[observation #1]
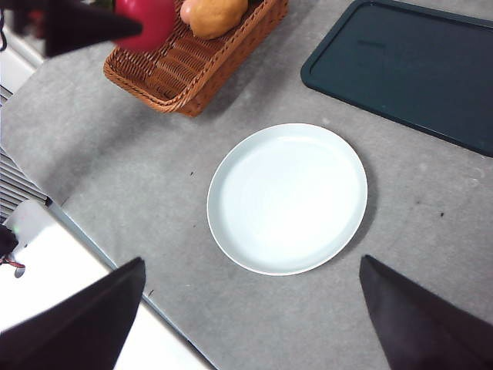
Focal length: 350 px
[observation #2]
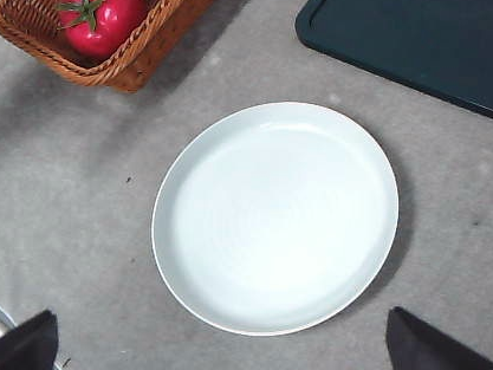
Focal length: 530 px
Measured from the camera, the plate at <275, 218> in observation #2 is 40.3 centimetres away.
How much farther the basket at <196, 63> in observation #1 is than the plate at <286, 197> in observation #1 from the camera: 14.6 centimetres.
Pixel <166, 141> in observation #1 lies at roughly 51.0 centimetres from the camera.
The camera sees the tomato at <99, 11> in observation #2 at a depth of 48.7 centimetres.
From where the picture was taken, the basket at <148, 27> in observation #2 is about 45.0 centimetres away.
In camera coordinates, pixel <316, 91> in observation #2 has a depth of 44.8 centimetres.
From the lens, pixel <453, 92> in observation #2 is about 40.2 centimetres away.
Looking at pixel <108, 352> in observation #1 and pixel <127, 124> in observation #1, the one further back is pixel <127, 124> in observation #1.
